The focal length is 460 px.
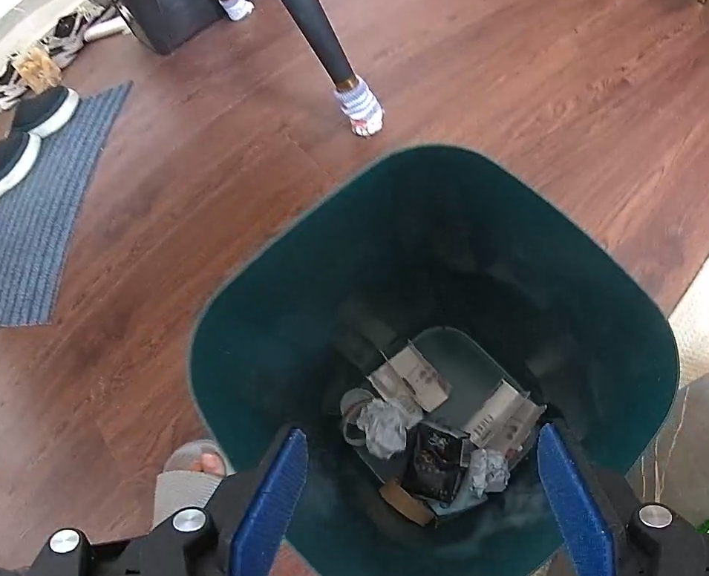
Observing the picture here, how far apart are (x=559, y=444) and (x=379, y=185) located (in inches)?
8.47

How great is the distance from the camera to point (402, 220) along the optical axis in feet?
1.074

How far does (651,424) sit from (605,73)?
0.681 m

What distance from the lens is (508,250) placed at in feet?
1.015

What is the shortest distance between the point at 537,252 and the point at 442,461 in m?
0.240

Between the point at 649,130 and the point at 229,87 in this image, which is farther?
the point at 229,87

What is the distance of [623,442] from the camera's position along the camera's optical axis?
206 millimetres

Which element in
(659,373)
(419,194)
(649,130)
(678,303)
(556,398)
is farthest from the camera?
(649,130)

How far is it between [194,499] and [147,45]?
3.378 ft

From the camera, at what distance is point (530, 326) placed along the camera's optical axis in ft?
1.220

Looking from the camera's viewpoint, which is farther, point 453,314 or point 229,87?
point 229,87

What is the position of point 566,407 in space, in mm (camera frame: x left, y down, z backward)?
(-202, 115, -394)

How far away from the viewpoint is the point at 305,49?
0.777 m

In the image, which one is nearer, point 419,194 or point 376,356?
point 419,194

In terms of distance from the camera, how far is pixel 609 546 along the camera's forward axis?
0.196ft

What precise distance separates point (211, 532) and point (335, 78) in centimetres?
59.1

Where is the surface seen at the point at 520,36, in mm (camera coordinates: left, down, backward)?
(-283, -464, -696)

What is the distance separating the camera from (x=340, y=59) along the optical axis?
0.538 metres

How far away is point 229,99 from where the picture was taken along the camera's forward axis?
75.9 cm

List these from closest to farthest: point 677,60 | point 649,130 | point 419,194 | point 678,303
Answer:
point 419,194
point 678,303
point 649,130
point 677,60

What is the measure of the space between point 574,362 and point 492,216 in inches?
5.58

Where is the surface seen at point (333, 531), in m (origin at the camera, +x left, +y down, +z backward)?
(0.017, 0.147, -0.249)

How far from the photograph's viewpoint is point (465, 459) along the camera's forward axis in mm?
414
